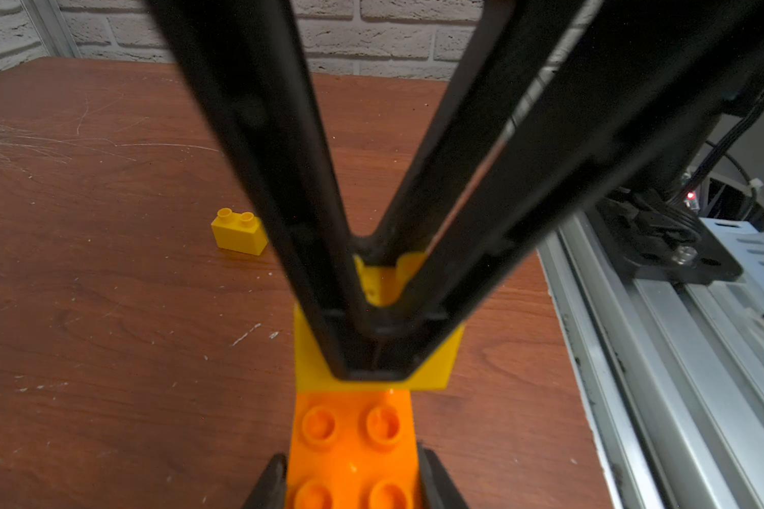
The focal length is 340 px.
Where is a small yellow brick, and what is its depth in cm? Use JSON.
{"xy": [238, 229], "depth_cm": 22.1}
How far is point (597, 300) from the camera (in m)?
0.217
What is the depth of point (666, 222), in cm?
23.3
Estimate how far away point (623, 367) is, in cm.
18.4
